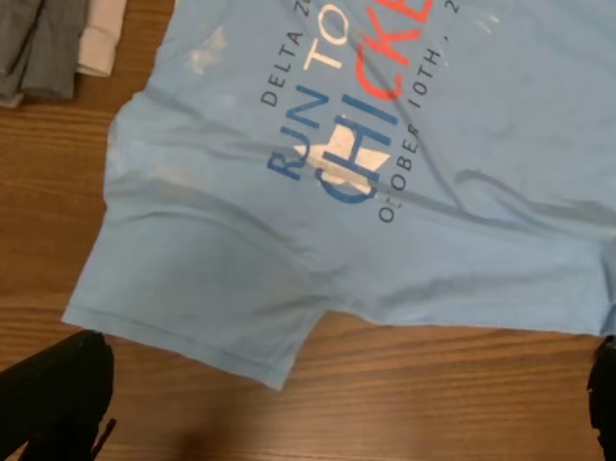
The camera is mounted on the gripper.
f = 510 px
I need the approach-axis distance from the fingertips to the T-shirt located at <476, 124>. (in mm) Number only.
387

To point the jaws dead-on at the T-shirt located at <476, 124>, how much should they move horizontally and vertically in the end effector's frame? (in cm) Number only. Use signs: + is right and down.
[11.3, 9.2]

